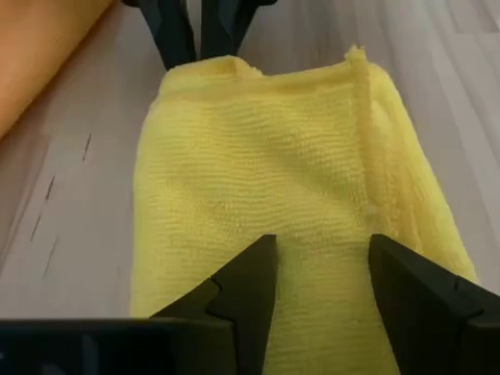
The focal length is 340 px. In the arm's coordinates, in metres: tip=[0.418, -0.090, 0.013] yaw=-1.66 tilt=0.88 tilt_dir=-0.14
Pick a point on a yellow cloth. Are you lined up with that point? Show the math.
Yellow cloth: at (281, 155)
Going straight down, the gripper lands at: (330, 246)
Offset right in the picture ≈ -0.017 m
Offset up in the picture ≈ 0.029 m
Picture right, in the arm's axes = (cos(yaw), sin(yaw)) = (cos(-1.66), sin(-1.66)) = (-0.089, -0.996)
Picture up, in the arm's axes = (-sin(yaw), cos(yaw)) = (0.996, -0.089)
Move = offset right * picture right + offset up * picture up = -0.017 * (-0.089, -0.996) + 0.029 * (0.996, -0.089) = (0.030, 0.014) m
Goal = tip + move = (0.418, -0.090) + (0.030, 0.014) = (0.448, -0.076) m
Length of the move = sqrt(0.030^2 + 0.014^2) = 0.033 m
Lined up (within 0.02 m)? 0.033 >= 0.02, so no
